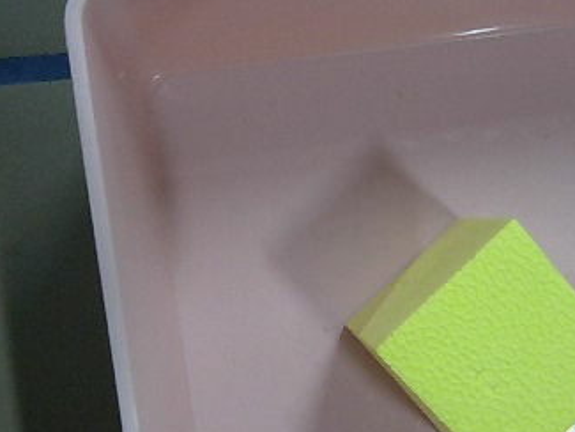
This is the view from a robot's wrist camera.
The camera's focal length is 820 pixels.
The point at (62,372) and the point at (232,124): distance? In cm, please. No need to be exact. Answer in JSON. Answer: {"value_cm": 11}
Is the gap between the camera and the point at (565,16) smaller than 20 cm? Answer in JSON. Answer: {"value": false}
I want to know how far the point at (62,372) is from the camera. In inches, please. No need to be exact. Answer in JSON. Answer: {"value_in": 12}
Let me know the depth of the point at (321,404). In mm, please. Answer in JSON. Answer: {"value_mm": 312}
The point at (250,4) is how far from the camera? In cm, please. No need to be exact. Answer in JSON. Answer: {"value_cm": 25}
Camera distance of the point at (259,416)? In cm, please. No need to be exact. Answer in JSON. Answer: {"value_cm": 31}
